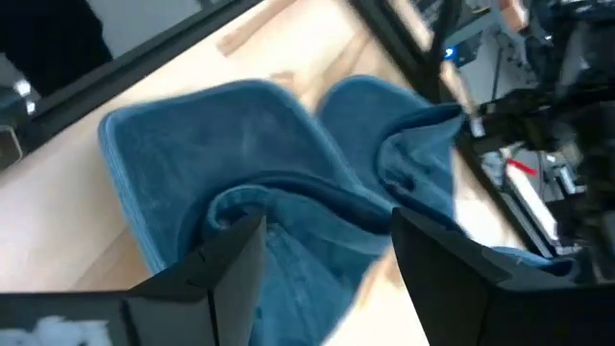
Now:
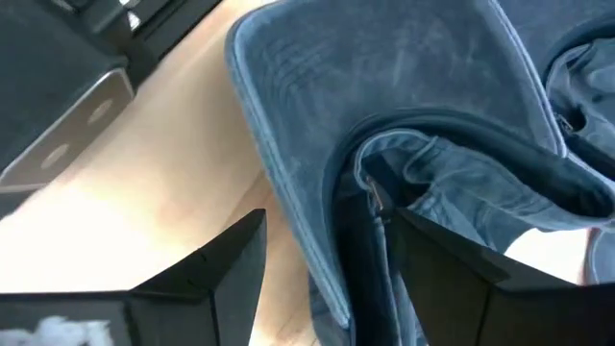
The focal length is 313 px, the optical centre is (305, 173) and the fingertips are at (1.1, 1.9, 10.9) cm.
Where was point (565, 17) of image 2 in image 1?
[379, 115]
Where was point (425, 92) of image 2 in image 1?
[266, 161]
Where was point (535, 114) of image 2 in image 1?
[336, 167]
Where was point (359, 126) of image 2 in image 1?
[217, 184]
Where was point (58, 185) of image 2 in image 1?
out of view
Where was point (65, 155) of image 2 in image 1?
out of view
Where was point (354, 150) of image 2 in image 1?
[210, 200]
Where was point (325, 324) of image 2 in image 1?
out of view
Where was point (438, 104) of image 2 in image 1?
[277, 168]
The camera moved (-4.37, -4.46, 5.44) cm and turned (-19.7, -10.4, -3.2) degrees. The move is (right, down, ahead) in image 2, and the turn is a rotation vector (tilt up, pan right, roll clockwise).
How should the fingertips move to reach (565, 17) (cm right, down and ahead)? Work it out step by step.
In image 1: (379, 115)
Lens distortion: small
Without the rotation = (379, 115) rotated by (19.7, 10.4, 3.2) degrees = (466, -11)
Parallax in x = 466 - 565 = -99 px
Pixels from centre = 466 - 305 = 161 px
Depth = (focal length × move right - pixels from centre × move ahead) / parallax = (313 × (-4.37) - 161 × 5.44) / (-99) = (-1367.81 - 875.84) / (-99) = -2243.65 / (-99) = 22.7 cm
Right of the camera ≈ 19.1 cm
Down from the camera ≈ -11.5 cm
Offset = (right, down, depth) - fingertips = (19.1, -11.5, 22.7) - (1.1, 1.9, 10.9) = (18.0, -13.4, 11.8) cm
Would the fingertips close on that exact spot? no
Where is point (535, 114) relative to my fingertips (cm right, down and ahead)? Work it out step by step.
In image 1: (336, 167)
Lens distortion: small
Without the rotation = (336, 167) rotated by (19.7, 10.4, 3.2) degrees = (404, 55)
Parallax in x = 404 - 535 = -131 px
Pixels from centre = 404 - 305 = 99 px
Depth = (focal length × move right - pixels from centre × move ahead) / parallax = (313 × (-4.37) - 99 × 5.44) / (-131) = (-1367.81 - 538.56) / (-131) = -1906.37 / (-131) = 14.6 cm
Right of the camera ≈ 10.9 cm
Down from the camera ≈ -2.8 cm
Offset = (right, down, depth) - fingertips = (10.9, -2.8, 14.6) - (1.1, 1.9, 10.9) = (9.8, -4.7, 3.7) cm
Would the fingertips close on that exact spot? no
